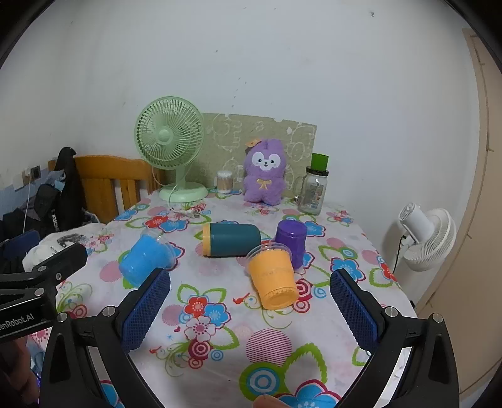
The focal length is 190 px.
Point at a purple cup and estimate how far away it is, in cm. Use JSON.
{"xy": [291, 231], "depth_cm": 31.2}
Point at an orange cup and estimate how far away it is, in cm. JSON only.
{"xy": [269, 266], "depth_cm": 25.6}
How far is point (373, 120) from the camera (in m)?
0.56
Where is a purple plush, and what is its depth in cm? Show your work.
Location: (265, 159)
Edge pixels: (246, 171), (284, 172)
Size in pixels = √((284 - 246)² + (172 - 171)²) = 38 px
Actual size ≈ 12.4 cm
Depth = focal length · actual size / size in pixels = 190 · 12.4 / 38 = 62.0 cm
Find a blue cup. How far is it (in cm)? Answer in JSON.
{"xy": [149, 254], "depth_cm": 25.9}
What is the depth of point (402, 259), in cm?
60.8
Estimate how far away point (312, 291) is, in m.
0.29
